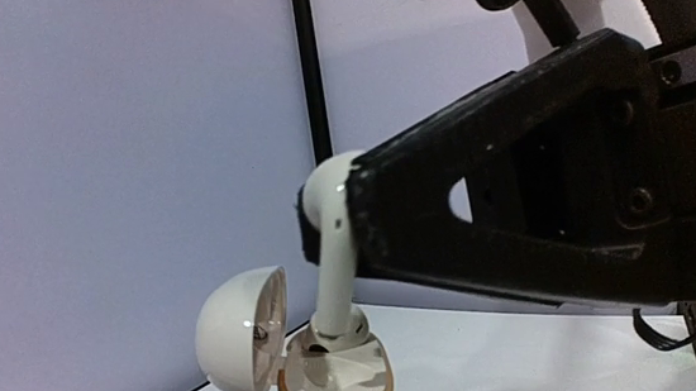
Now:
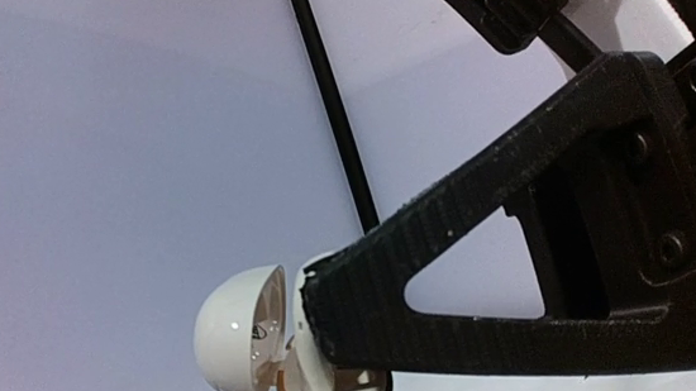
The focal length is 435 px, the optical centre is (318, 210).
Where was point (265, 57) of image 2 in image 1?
[251, 7]
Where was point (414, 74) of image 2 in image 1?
[394, 47]
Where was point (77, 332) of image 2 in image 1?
[26, 249]
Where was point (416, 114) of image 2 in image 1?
[390, 86]
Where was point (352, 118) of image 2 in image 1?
[325, 81]
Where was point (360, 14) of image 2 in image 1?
out of view
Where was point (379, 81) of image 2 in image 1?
[358, 49]
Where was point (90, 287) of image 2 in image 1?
[45, 205]
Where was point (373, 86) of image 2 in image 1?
[352, 53]
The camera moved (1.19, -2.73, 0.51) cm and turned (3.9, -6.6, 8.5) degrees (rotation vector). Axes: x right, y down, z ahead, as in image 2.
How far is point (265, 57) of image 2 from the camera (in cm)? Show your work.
Match in image 1: (251, 7)
Lens distortion: too large to triangulate
Estimated depth ≈ 83.7 cm
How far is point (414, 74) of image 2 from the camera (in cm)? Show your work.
Match in image 1: (394, 47)
Lens distortion: too large to triangulate
Estimated depth ≈ 82.3 cm
